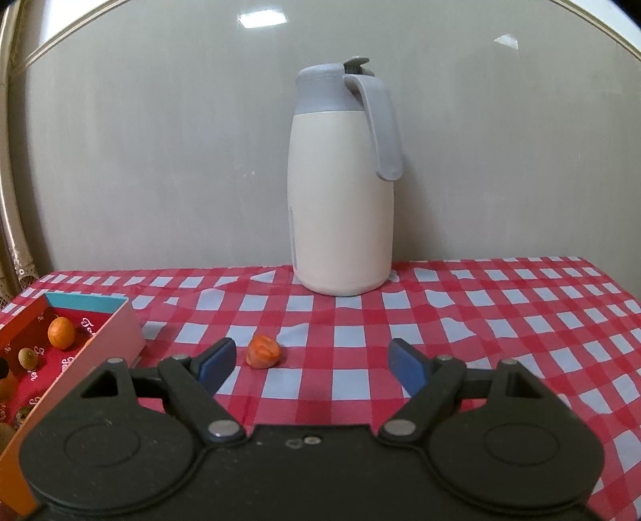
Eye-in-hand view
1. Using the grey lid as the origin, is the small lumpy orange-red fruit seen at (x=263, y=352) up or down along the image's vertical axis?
Down.
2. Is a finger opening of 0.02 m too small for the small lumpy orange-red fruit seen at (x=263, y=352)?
Yes.
